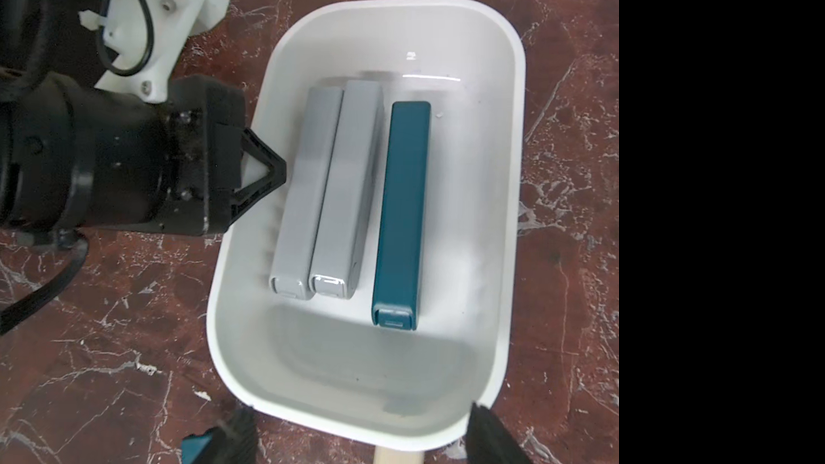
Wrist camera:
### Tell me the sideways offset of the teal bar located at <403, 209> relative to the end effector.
right 1.1 inches

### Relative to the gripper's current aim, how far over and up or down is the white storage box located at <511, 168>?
right 3.2 inches / up 0.6 inches

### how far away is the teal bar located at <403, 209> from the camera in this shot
9.6 inches

